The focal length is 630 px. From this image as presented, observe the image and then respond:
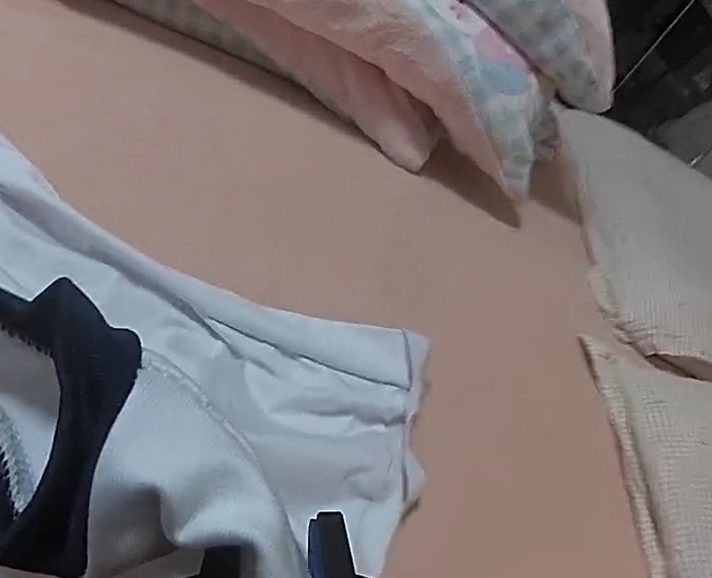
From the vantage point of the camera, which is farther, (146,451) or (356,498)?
(356,498)

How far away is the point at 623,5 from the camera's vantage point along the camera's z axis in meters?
1.69

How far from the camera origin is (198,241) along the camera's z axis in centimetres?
40.0

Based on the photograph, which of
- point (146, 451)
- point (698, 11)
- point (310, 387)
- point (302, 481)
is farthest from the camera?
point (698, 11)

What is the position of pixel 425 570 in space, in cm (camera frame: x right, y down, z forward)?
(3.7, 13.8, 28.7)

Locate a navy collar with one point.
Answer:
(44, 375)

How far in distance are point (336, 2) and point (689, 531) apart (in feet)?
1.67

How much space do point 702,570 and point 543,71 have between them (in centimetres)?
49.1

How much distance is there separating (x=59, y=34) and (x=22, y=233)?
0.36m

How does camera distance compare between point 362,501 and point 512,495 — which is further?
point 512,495

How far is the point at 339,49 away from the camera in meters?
0.59

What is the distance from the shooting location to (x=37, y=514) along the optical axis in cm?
7.5

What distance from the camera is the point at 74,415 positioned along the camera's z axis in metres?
0.08

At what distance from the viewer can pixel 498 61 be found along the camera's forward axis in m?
0.57

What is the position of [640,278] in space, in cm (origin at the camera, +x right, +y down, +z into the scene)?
(29.4, -1.7, 60.0)

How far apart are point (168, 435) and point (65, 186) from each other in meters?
0.35

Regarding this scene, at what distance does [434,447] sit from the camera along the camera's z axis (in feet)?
1.16

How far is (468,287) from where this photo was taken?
1.628 ft
